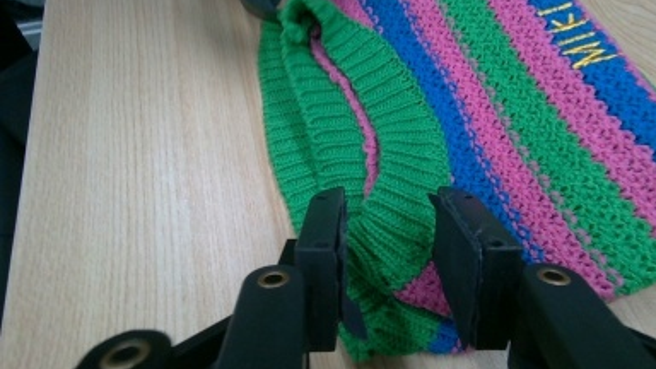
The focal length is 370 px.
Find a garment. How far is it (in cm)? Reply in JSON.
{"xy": [463, 87], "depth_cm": 13.9}
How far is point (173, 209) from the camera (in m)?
0.13
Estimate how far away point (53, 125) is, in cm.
14.7
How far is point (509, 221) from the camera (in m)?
0.10
